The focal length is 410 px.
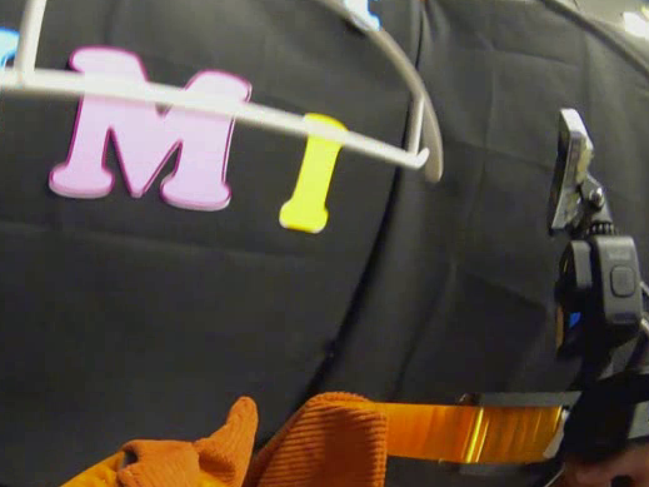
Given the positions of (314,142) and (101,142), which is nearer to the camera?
(101,142)

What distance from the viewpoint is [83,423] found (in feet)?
2.201

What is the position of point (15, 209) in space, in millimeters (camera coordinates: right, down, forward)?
(-458, -69, 470)

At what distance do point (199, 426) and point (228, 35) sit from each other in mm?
1056

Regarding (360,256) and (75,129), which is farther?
(360,256)

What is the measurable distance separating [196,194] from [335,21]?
643 mm

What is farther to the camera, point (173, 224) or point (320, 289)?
point (320, 289)

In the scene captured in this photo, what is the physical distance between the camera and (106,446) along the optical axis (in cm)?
74.1

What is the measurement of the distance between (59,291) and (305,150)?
1.998ft

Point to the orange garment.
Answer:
[308, 450]

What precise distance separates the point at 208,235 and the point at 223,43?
449mm

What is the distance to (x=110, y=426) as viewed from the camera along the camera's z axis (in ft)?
2.372

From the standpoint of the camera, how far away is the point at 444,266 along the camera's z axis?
1182 millimetres

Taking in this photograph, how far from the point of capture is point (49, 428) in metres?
0.619

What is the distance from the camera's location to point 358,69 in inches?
38.55

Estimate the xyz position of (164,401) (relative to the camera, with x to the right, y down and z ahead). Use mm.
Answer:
(-342, 415, 798)

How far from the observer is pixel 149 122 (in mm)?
605

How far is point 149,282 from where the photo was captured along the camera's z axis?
2.193 ft
